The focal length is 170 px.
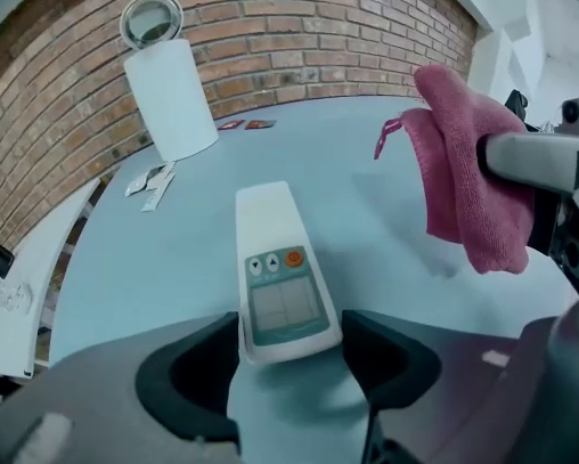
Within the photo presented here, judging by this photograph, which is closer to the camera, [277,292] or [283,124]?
[277,292]

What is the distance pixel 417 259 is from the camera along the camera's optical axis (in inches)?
4.85

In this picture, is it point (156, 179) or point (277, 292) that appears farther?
point (156, 179)

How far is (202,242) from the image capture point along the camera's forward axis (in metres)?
0.16

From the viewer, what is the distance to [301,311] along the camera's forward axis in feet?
0.29

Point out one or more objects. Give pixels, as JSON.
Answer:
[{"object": "cloth", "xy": [469, 193]}]

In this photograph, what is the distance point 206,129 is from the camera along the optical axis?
0.961ft

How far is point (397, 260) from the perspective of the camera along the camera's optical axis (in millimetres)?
126

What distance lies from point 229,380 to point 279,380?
3.2cm

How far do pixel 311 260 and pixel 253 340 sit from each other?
2.17 inches

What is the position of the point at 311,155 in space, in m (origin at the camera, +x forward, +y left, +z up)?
(0.245, -0.034, 0.115)

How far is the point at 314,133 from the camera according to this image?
302 mm

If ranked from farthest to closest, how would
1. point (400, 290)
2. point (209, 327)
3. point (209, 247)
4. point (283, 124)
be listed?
point (283, 124)
point (209, 247)
point (400, 290)
point (209, 327)

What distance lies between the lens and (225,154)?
0.915 ft

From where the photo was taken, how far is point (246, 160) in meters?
0.26

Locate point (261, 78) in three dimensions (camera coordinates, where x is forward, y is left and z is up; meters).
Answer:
(0.424, 0.087, 0.480)

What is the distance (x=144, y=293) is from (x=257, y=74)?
24.12 inches

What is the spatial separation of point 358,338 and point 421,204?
6.51 inches
